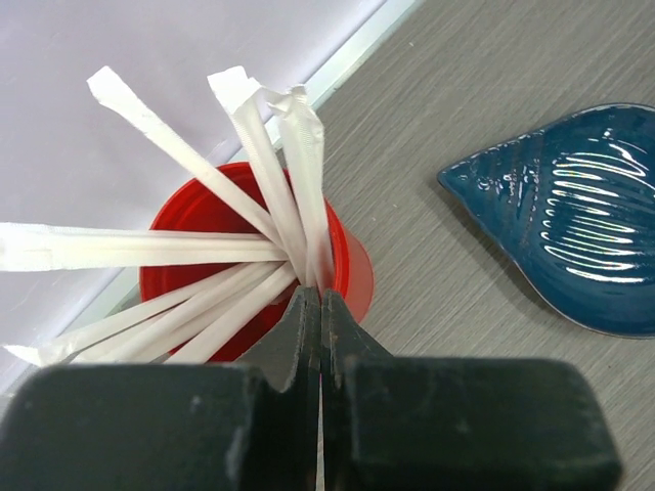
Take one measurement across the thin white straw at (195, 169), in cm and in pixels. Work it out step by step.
Physical size ≈ 12.6 cm
Edges: (93, 75), (279, 246)
Size in the image = √((279 - 93)² + (246 - 75)²) = 253 px
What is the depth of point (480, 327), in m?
0.310
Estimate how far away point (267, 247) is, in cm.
24.3
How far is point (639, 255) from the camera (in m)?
0.280
